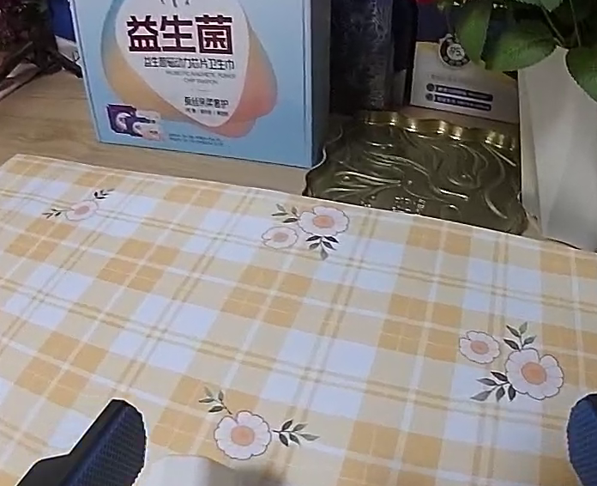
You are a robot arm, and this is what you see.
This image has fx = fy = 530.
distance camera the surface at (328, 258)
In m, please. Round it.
0.39 metres
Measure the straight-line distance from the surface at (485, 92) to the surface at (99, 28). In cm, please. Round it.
45 centimetres
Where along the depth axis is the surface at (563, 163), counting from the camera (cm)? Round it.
37 centimetres
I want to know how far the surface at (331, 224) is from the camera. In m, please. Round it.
0.42 metres
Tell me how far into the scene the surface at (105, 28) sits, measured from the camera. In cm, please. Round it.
50 centimetres
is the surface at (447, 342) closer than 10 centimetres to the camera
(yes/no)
no
